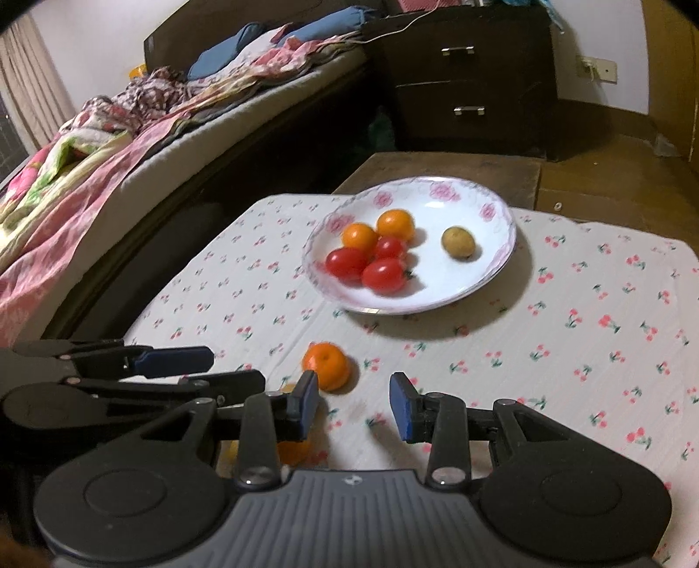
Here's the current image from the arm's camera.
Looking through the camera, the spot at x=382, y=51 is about 30.3 inches away.
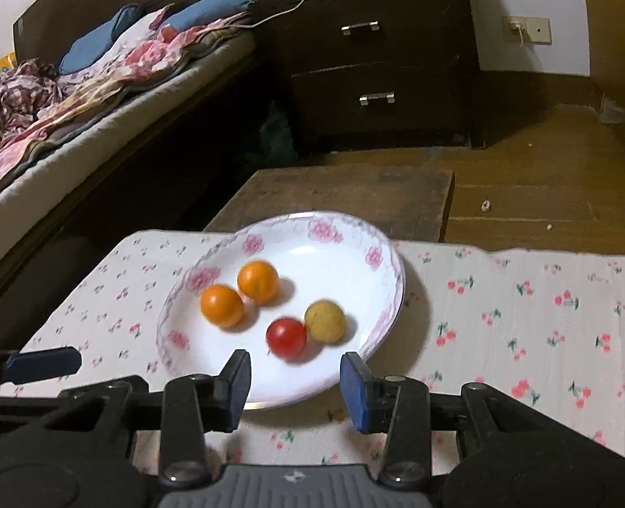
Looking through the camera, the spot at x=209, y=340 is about 11.0 inches away.
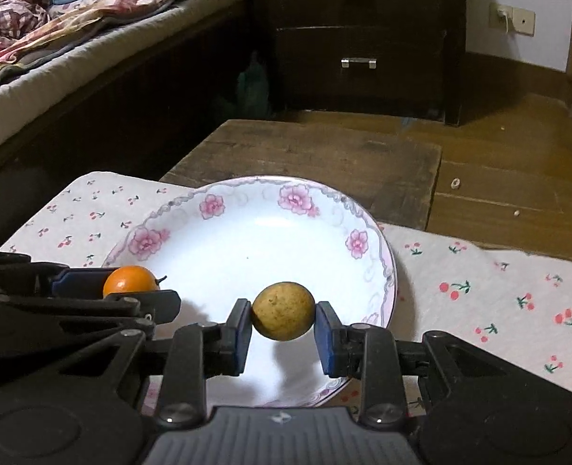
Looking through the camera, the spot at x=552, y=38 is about 31.8 inches away.
